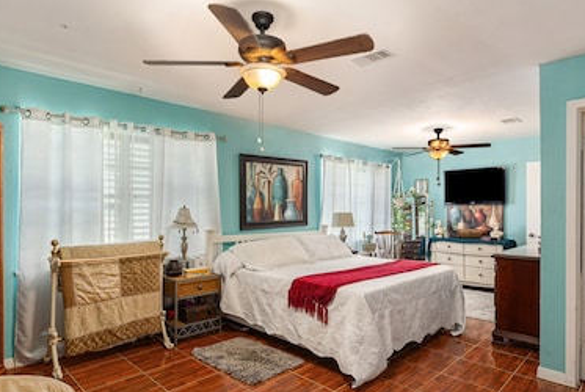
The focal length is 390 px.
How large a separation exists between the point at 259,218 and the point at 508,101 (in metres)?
3.12

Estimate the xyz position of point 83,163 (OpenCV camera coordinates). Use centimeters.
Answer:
(-189, -28, 349)

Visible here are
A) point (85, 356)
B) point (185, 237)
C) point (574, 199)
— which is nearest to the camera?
point (574, 199)

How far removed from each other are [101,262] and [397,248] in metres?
4.96

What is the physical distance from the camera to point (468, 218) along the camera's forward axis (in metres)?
6.74

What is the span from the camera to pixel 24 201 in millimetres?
3184

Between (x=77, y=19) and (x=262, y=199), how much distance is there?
306 cm

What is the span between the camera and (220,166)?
4.64 meters

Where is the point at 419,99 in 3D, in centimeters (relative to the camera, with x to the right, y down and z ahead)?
(132, -100, 406)

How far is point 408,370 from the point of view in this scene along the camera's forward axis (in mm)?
3068

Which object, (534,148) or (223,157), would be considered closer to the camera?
(223,157)

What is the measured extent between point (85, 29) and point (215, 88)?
1.35m

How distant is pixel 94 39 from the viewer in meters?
2.64

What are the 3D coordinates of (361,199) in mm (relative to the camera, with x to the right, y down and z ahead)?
(1176, 82, 6591)

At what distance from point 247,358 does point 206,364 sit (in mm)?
344

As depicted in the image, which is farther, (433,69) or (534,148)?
(534,148)

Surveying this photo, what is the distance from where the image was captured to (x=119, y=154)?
3714 mm

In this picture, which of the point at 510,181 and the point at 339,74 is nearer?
the point at 339,74

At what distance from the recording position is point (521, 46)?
2.71m

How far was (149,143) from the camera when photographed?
12.9 feet

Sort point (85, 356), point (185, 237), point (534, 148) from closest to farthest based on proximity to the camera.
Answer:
point (85, 356) → point (185, 237) → point (534, 148)

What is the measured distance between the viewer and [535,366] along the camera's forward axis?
3.14 m

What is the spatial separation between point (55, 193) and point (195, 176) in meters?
1.38
